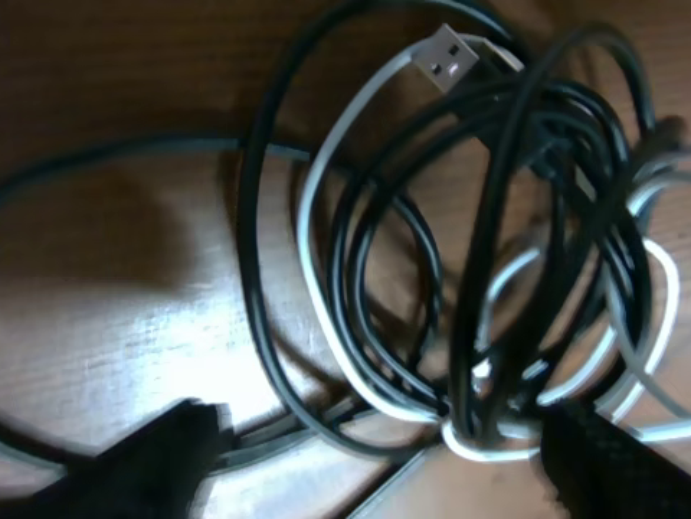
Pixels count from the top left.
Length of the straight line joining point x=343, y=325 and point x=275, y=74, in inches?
It comes to 2.7 inches.
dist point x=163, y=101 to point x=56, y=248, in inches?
Approximately 1.6 inches.
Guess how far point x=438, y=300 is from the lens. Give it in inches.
The depth is 5.8 inches.
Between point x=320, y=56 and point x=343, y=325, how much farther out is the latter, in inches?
Looks like 0.8 inches.
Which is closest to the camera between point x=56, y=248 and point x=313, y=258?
That would be point x=56, y=248.
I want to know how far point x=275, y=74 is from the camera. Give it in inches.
Looks like 4.4 inches.
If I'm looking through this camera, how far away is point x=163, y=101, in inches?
About 4.2 inches from the camera.
